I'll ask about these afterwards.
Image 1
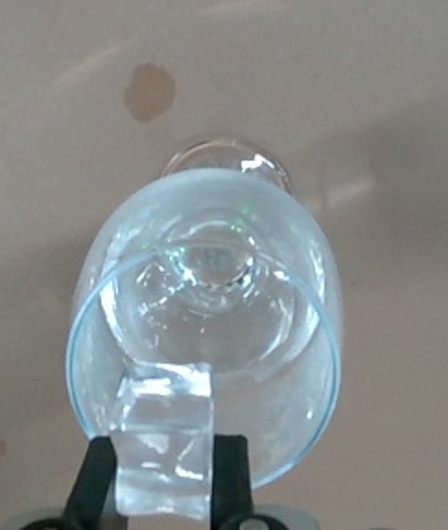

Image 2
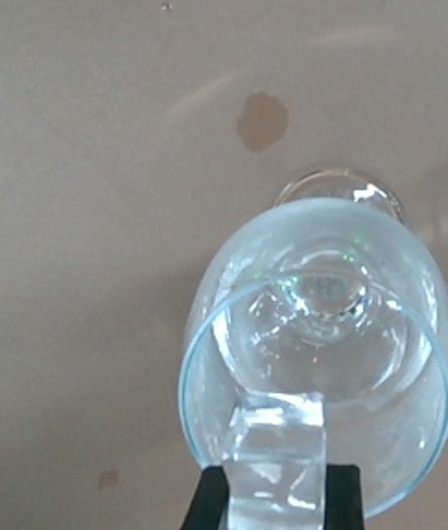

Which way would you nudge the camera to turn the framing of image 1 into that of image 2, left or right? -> Left.
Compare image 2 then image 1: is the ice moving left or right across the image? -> Left.
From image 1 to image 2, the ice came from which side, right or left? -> Left.
